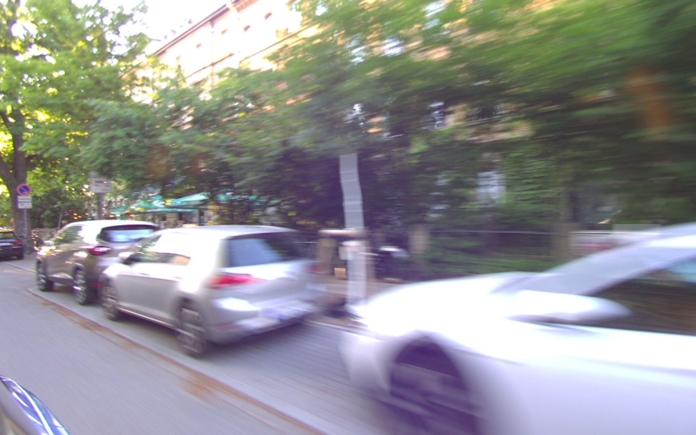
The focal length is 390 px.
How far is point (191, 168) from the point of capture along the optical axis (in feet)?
41.5

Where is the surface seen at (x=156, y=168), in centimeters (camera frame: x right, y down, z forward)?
(-580, -145, 1172)

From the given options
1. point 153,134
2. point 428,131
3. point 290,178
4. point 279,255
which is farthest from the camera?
point 153,134

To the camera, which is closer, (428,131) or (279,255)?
(279,255)

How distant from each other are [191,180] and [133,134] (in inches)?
114

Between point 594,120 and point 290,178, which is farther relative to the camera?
point 290,178

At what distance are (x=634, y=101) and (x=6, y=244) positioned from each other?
23.2 metres

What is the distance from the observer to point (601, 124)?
6323 millimetres

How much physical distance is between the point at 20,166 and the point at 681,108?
2766cm

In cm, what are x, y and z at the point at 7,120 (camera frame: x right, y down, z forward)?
(-1791, -496, 2025)

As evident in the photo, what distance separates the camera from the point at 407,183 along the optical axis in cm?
877

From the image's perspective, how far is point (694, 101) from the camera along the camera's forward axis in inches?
219

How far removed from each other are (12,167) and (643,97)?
29263mm

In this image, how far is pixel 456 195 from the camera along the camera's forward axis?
8.41 meters

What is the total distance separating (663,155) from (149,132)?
1249cm

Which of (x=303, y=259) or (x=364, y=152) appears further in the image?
(x=364, y=152)

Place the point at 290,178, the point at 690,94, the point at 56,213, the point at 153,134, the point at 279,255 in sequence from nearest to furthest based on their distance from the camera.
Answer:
the point at 279,255
the point at 690,94
the point at 290,178
the point at 153,134
the point at 56,213

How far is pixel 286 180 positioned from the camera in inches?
432

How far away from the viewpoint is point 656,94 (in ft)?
17.6

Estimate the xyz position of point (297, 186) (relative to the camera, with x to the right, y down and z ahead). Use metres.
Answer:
(-1.42, -0.86, 10.99)

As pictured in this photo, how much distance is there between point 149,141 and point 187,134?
255cm

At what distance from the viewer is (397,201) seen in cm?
944

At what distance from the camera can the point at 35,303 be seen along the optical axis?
7566 millimetres
